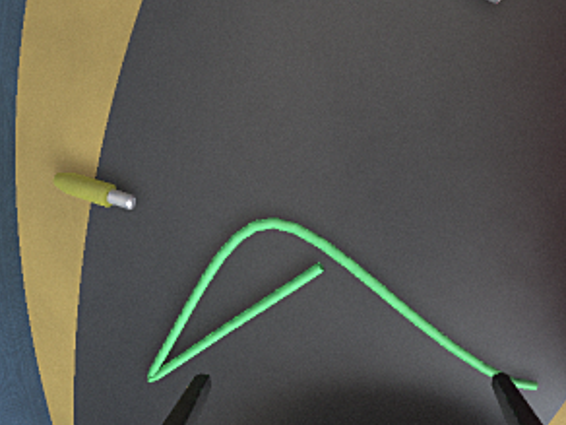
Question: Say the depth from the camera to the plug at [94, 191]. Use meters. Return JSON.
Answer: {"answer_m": 0.16}

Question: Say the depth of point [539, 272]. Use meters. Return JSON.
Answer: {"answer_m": 0.13}

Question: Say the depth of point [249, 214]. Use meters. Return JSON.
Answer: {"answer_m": 0.16}

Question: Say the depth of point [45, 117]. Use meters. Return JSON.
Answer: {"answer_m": 0.17}

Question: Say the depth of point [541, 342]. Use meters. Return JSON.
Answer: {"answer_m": 0.14}

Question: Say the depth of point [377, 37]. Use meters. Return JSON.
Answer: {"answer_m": 0.13}

